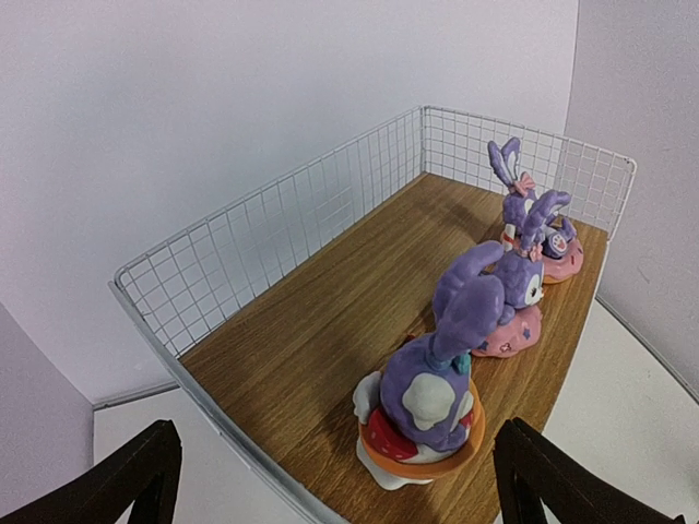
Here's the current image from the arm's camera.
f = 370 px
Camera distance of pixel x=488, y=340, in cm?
17.2

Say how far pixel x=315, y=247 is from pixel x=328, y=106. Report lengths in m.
0.245

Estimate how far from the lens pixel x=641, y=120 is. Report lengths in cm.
51.6

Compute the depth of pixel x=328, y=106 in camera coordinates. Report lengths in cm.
49.8

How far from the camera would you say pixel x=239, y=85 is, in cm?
43.5

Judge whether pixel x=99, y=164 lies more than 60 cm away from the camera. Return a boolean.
False

